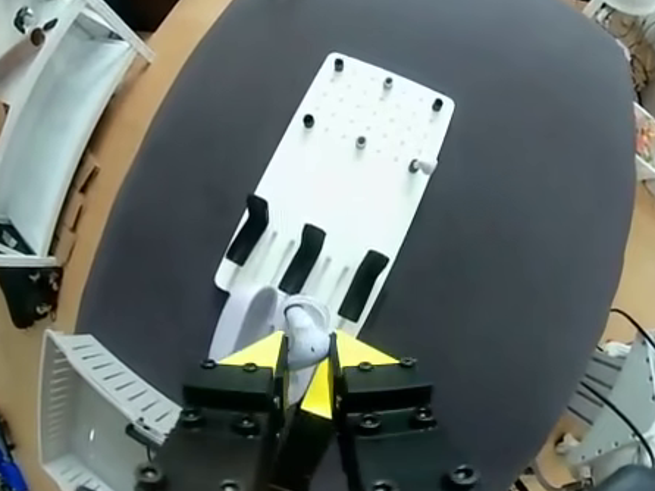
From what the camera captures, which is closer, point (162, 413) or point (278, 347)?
point (278, 347)

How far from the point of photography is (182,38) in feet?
3.754

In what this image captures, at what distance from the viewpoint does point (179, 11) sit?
1157 mm

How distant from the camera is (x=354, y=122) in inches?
12.30

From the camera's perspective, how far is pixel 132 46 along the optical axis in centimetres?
99.4

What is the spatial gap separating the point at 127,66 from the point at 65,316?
128.6 centimetres

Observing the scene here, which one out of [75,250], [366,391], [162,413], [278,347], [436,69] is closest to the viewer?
[366,391]

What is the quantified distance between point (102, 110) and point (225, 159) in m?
1.275

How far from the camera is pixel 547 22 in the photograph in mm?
306

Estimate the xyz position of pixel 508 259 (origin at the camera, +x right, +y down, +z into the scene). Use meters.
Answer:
(0.200, 0.018, 0.301)

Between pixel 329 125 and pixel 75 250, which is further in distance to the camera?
pixel 75 250

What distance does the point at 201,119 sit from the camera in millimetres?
330

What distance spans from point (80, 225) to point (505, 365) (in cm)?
164.9

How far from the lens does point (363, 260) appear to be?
278 mm

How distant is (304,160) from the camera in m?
0.314

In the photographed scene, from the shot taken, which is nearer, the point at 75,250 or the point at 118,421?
the point at 118,421

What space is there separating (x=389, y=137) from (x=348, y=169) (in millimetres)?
57

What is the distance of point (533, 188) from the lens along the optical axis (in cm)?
30.2

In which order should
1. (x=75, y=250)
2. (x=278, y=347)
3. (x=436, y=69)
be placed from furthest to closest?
(x=75, y=250), (x=436, y=69), (x=278, y=347)

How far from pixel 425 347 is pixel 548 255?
18.2 cm

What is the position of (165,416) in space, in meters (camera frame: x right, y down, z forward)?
(-0.185, 0.203, 0.285)

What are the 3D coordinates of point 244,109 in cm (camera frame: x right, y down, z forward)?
(-9.6, -15.7, 32.7)

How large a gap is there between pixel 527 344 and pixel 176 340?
40.9 cm
